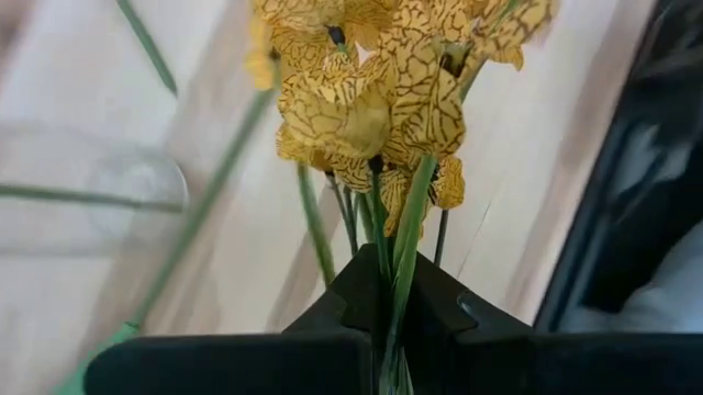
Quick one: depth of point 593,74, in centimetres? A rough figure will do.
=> Close to 22 centimetres.
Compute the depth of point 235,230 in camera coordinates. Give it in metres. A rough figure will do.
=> Depth: 0.20 metres.
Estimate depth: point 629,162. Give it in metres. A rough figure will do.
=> I'd estimate 0.21 metres.
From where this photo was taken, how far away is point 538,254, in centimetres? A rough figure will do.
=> About 21 centimetres from the camera.
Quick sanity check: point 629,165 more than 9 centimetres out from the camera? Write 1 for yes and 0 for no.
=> 1
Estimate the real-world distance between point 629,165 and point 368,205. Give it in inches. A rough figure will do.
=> The distance is about 8 inches.
